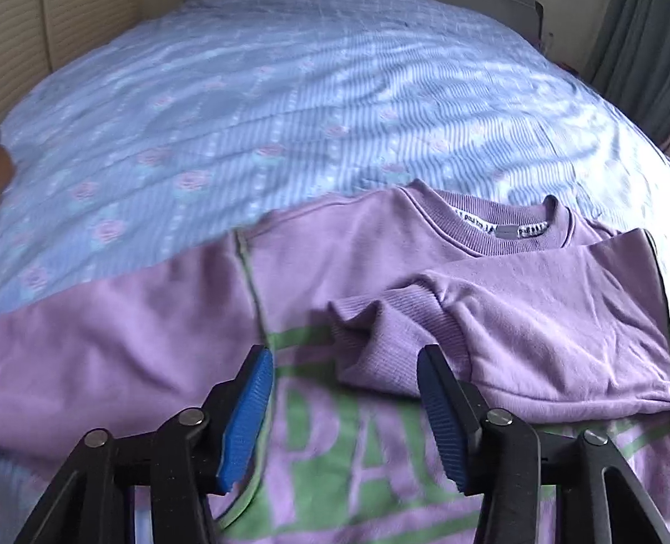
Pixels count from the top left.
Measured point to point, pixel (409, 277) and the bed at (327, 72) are 333 mm apart.
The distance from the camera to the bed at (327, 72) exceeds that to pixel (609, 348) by 217 mm.
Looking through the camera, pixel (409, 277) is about 204 mm away.
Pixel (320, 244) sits 206 mm from the camera.
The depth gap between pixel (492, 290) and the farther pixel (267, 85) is 150 mm.
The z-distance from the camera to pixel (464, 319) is 169 mm.
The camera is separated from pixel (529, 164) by 311 mm.
